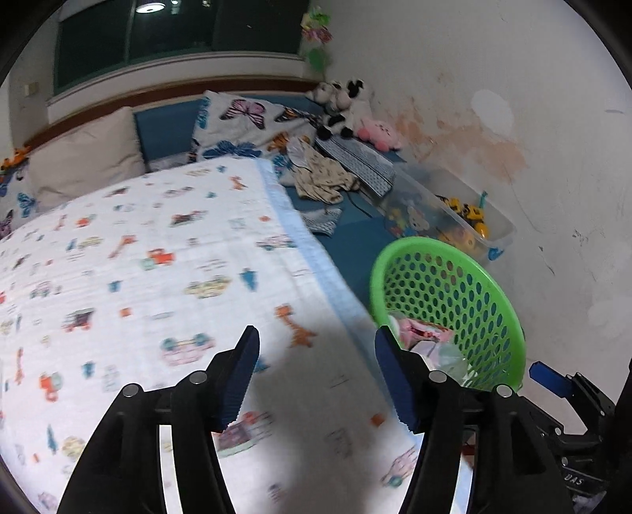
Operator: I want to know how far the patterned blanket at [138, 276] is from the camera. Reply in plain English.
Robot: 23.1 centimetres from the camera.
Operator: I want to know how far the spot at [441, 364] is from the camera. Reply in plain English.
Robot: 32.4 centimetres from the camera.
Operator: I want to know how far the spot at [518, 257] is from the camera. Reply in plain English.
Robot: 65.9 centimetres from the camera.
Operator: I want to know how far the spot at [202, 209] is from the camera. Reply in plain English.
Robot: 33.1 centimetres from the camera.
